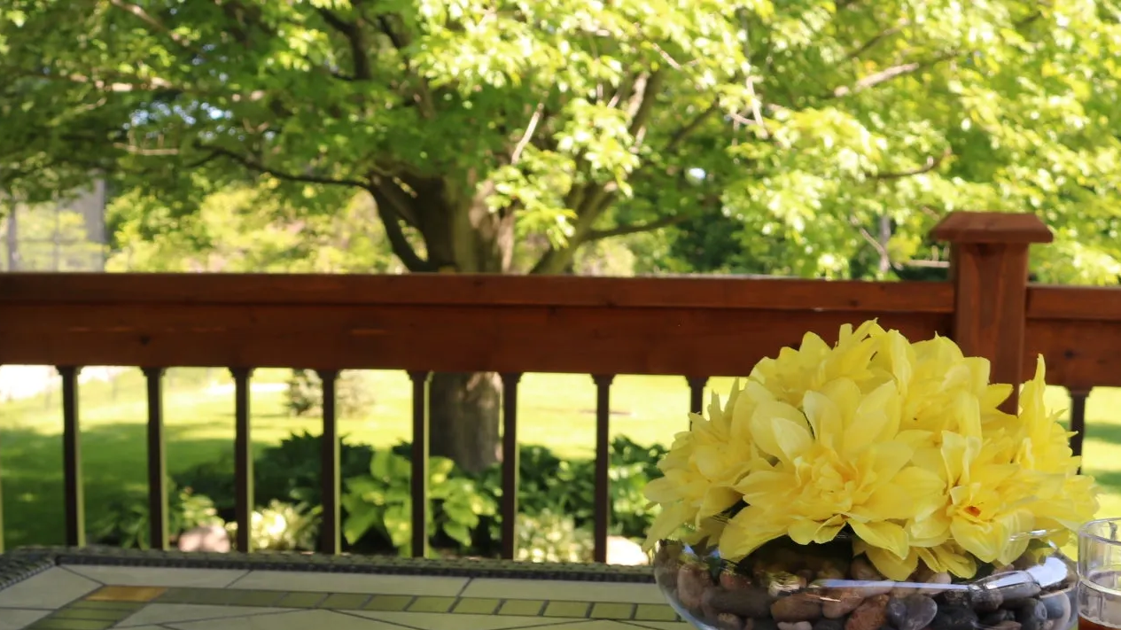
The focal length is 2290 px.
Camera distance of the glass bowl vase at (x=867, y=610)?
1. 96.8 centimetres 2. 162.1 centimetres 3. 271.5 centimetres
1
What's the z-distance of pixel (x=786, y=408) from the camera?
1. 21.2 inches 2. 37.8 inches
2
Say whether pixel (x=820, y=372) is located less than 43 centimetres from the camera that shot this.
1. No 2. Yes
1
